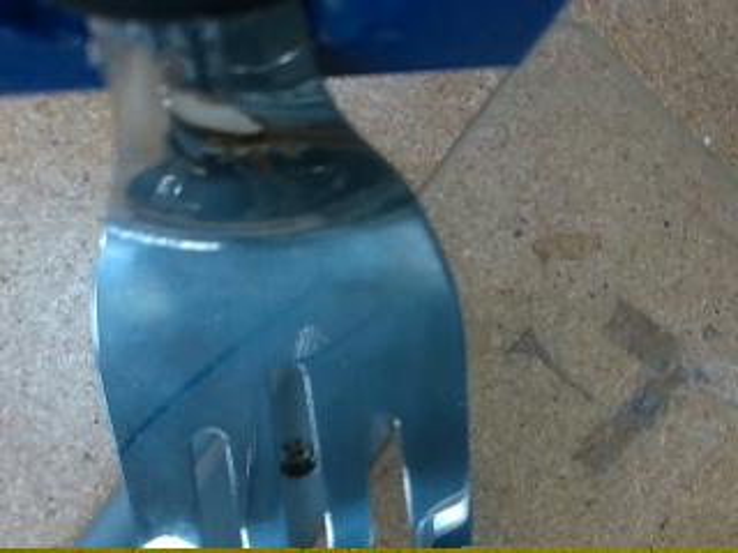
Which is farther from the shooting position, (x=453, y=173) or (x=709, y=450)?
(x=709, y=450)

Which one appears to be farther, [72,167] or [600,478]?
[600,478]

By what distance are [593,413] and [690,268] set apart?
0.161ft

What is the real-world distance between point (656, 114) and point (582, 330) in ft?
0.206

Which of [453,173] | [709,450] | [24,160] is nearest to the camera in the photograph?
[24,160]

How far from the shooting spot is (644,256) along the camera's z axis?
0.646ft

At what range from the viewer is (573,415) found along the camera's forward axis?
196 mm

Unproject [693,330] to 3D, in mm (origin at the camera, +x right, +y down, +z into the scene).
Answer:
(89, 16, 201)

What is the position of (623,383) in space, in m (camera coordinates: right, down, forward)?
(0.068, 0.031, 0.198)

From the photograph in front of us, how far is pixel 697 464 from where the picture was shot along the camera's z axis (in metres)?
0.205

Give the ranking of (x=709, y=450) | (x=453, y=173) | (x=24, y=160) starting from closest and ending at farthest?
(x=24, y=160) → (x=453, y=173) → (x=709, y=450)

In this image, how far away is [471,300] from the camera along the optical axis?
18.8 cm

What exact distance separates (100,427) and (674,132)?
16.9 centimetres

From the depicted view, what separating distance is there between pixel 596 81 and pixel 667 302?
65mm

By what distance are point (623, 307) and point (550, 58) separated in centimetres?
7.1

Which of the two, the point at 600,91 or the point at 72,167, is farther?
the point at 600,91

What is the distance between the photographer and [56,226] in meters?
0.167

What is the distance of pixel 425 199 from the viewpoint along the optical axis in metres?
0.184

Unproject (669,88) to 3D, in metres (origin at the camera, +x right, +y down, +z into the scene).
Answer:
(0.079, -0.051, 0.195)

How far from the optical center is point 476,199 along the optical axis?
0.186m

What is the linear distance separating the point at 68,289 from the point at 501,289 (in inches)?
4.28

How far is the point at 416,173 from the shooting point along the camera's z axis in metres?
0.183

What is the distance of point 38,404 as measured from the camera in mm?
169
